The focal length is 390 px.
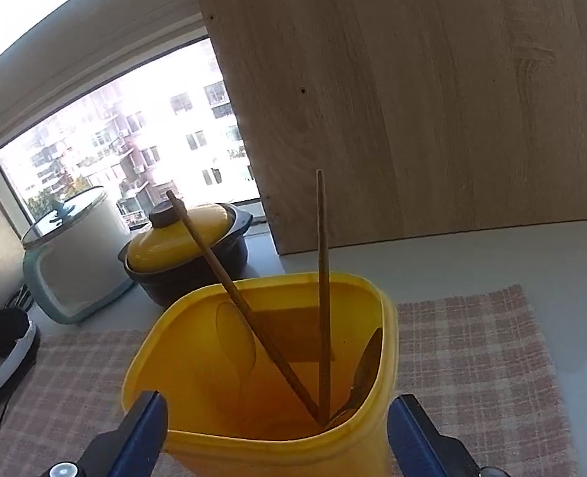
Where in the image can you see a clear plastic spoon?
(236, 340)

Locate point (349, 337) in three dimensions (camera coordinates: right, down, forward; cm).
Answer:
(3.7, 6.3, 24.4)

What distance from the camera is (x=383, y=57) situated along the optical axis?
15.79 inches

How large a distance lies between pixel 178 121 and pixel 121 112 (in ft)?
0.36

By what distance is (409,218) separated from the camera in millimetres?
480

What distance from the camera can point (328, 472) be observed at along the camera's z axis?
153 millimetres

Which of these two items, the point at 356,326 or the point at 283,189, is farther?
the point at 283,189

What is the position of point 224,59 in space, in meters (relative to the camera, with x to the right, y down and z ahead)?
(-0.080, -0.221, 0.433)

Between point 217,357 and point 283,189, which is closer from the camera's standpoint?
point 217,357

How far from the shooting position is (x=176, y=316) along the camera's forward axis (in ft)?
0.79

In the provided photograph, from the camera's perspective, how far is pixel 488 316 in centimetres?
33.9

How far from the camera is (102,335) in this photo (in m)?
0.49

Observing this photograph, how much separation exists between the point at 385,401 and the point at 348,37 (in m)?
0.39

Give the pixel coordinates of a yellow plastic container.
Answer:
(271, 460)

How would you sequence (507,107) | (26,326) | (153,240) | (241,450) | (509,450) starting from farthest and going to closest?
1. (153,240)
2. (507,107)
3. (509,450)
4. (26,326)
5. (241,450)

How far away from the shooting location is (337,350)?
0.26m

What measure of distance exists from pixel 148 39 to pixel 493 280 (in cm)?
53.4

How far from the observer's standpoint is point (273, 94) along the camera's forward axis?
44.5 cm

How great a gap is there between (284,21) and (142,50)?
0.741 ft
